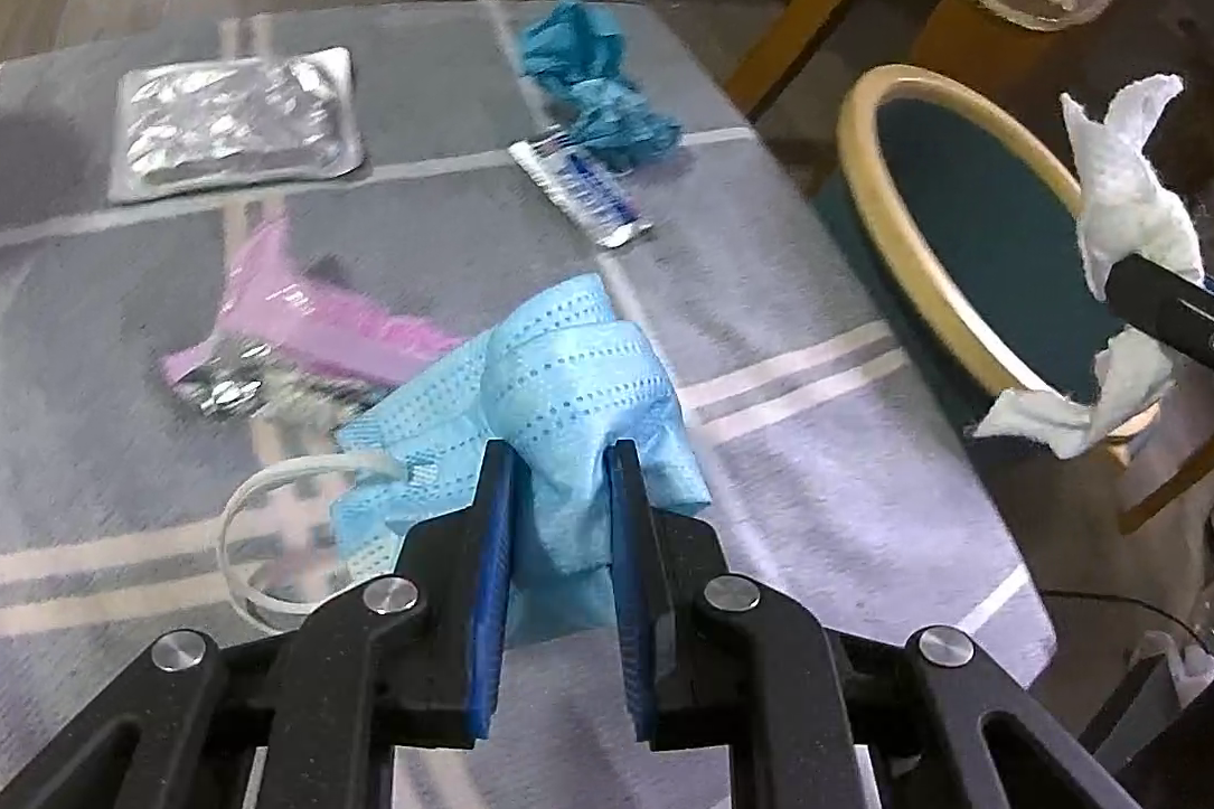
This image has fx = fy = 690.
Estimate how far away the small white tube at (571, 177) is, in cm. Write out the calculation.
Physical span ≈ 5.7 cm
Edges: (533, 139), (635, 241)
Span in the image = √((635 - 533)² + (241 - 139)²) = 144 px
Distance from the camera = focal length · physical span / span in the image = 690 · 5.7 / 144 = 27.3 cm
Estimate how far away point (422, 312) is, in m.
0.224
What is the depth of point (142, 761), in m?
0.047
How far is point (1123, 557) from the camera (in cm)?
56.9
